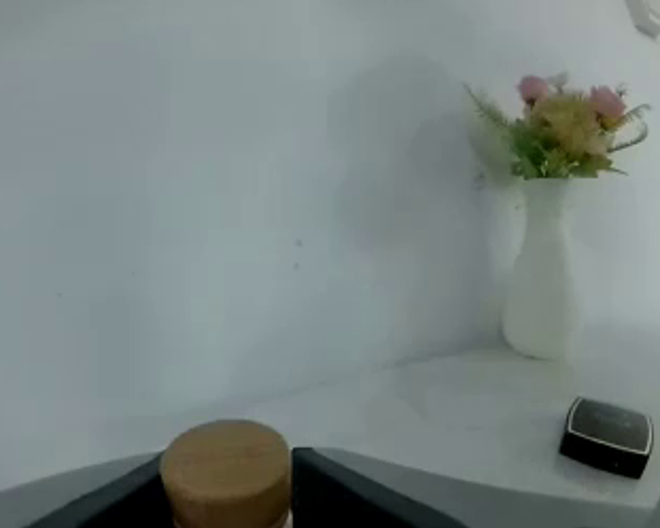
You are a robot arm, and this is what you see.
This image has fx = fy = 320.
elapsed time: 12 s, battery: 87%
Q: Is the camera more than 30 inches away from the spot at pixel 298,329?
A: Nope.
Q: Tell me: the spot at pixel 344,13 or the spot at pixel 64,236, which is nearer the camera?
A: The spot at pixel 64,236.
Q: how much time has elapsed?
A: 12 seconds have elapsed.
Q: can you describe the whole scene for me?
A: a white vase with pink and yellowish flowers and green leaves stands on a white surface by a plain pale wall, with a small black box in front of it to the right. at the bottom edge, a round light brown cap or lid sits between two dark gripper fingers. the picture is a bit blurry and the light is cool and bluish.
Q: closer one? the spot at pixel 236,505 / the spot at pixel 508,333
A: The spot at pixel 236,505.
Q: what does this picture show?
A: a white surface against a pale wall with a vase of flowers and a small black box on it, and a round wooden-looking cap held between dark gripper fingers at the bottom.
